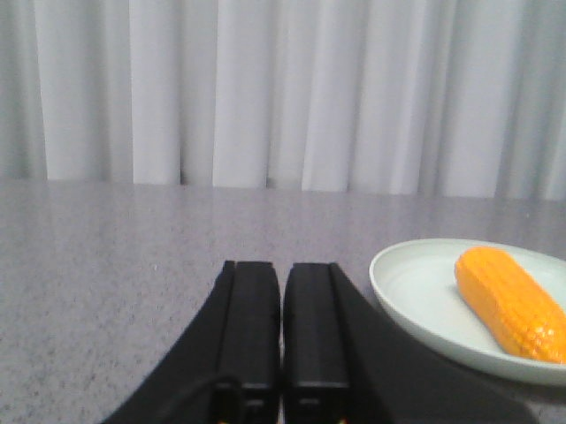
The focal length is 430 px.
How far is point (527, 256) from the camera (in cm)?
40.7
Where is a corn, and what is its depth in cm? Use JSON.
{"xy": [522, 315], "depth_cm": 28.9}
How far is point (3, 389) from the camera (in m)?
0.248
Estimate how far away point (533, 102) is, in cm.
69.0
